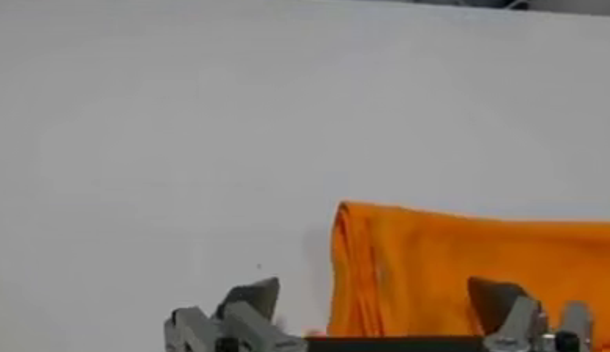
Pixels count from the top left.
Input: Can you tell if point (88,91) is more than 600 mm away from the camera? Reply YES or NO.
Output: NO.
Input: Which one is farther, camera-wise: point (157,260) or point (124,129)?
Output: Point (124,129).
Input: distance from camera to point (118,118) (mm)?
Output: Approx. 371 mm.
Input: Give me the range from the camera to point (424,184). Measure in mm.
Output: Approx. 326 mm.
Input: Give me the range from the camera to point (325,36). Measure in mm.
Output: Approx. 507 mm.
Input: What's the camera depth reading for point (115,2) (mm)?
Output: Approx. 543 mm.
